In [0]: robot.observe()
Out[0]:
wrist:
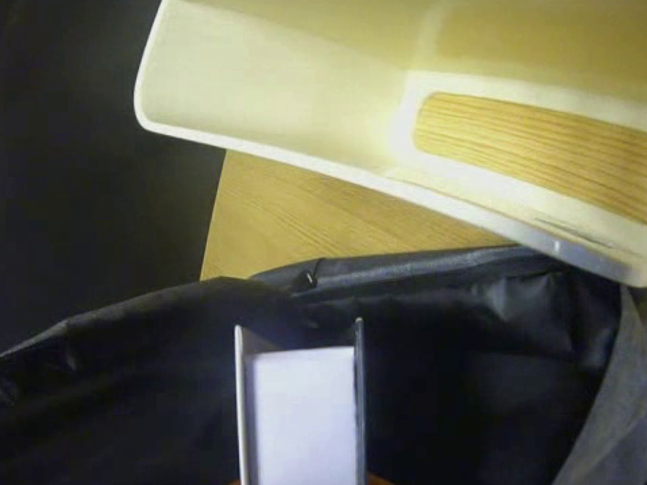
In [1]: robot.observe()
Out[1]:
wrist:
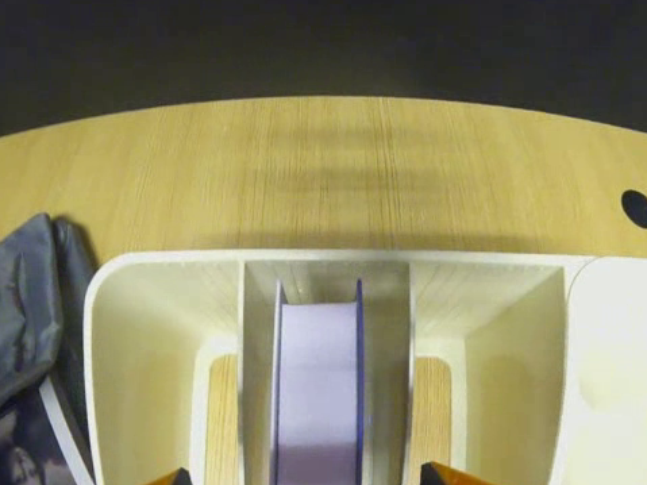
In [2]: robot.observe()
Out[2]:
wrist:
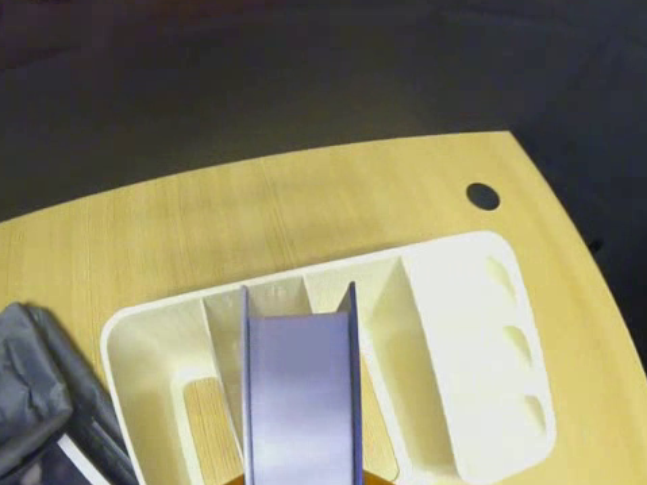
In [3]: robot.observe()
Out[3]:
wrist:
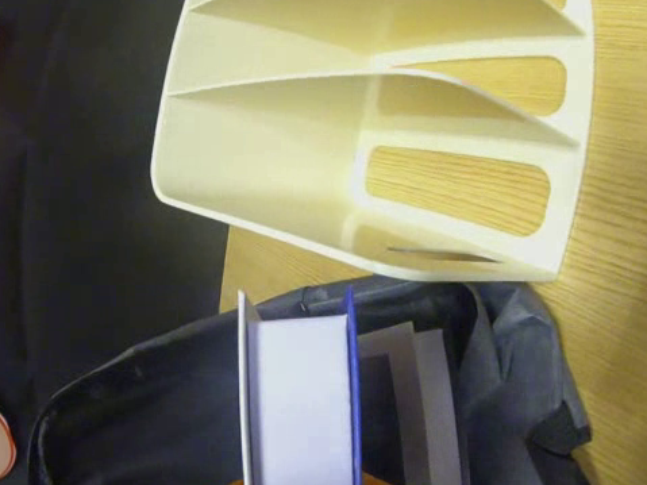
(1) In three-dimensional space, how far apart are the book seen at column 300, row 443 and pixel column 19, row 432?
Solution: About 67.0 cm
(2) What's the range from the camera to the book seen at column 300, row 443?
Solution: About 10.7 cm
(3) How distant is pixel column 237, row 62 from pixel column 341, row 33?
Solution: About 9.4 cm
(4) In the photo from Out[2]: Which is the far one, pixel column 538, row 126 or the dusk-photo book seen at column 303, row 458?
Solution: Pixel column 538, row 126
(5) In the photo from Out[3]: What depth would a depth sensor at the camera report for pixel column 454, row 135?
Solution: About 30.4 cm
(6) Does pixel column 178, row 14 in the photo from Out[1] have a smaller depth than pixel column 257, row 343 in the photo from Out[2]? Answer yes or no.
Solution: No
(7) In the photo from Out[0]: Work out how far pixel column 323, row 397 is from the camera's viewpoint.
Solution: About 10.1 cm
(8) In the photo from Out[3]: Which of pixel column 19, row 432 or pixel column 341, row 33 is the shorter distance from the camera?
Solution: Pixel column 341, row 33
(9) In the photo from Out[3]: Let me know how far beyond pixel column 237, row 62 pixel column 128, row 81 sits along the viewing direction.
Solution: About 21.9 cm
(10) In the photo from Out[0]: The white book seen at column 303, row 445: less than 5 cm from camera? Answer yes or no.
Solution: No
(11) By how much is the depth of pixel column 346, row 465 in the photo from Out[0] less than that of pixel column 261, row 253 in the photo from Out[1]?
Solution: 10.9 cm
